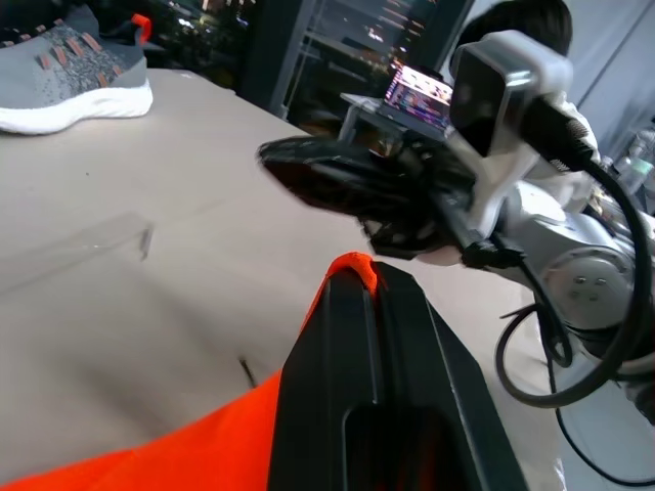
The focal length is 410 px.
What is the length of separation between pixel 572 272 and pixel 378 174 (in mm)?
131

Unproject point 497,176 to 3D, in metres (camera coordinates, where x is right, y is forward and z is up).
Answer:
(0.077, 0.182, 0.033)

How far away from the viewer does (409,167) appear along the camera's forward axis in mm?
192

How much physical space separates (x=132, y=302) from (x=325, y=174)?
17.5 centimetres

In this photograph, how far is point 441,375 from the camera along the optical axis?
0.061 m

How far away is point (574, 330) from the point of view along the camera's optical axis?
0.249 metres

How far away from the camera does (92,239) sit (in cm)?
30.6

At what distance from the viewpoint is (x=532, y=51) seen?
0.158 m

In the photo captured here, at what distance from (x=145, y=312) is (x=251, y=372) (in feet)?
0.268

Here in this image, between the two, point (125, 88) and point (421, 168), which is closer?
point (421, 168)

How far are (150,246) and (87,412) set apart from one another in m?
0.154

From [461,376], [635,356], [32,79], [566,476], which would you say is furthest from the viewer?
[32,79]

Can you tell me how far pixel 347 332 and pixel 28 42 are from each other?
49.8 centimetres

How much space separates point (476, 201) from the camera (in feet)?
0.627

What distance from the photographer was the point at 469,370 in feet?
0.210

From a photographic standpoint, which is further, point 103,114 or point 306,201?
point 103,114

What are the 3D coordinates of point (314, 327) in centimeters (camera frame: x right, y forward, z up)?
(-0.2, 7.1, -1.4)

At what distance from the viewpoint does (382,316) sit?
7.2cm

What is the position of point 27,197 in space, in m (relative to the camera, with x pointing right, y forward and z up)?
(-0.238, 0.317, 0.042)

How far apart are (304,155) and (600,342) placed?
0.690 feet

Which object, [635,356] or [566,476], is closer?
[635,356]

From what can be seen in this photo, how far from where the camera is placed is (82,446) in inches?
7.32

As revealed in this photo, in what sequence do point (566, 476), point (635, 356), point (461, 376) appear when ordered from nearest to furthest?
point (461, 376) < point (635, 356) < point (566, 476)
